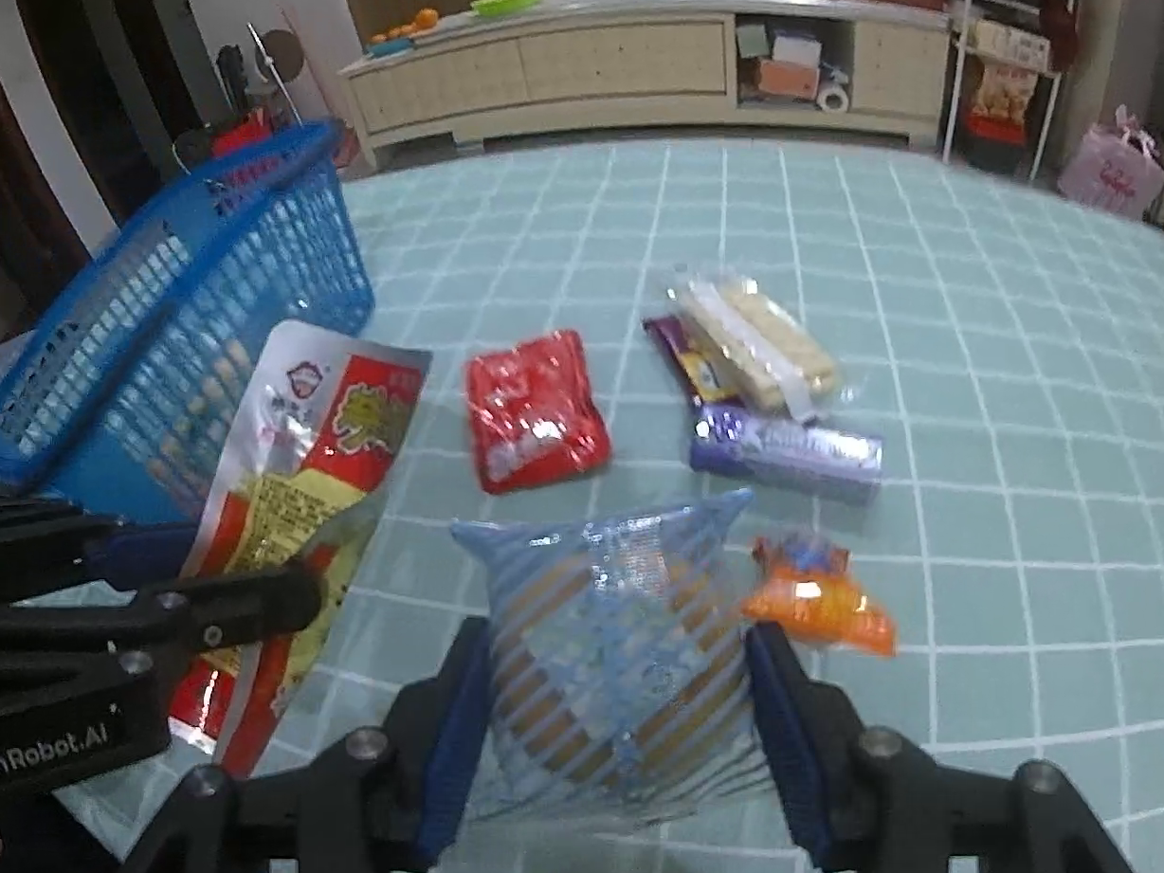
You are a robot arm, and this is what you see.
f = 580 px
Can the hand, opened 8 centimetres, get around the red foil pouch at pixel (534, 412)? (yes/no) yes
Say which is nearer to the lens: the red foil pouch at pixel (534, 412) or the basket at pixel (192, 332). basket
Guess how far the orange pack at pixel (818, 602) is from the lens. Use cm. 19.1
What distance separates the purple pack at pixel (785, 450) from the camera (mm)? 224
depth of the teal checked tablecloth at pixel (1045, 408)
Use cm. 23.5
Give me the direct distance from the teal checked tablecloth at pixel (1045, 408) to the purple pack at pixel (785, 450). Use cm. 15.1
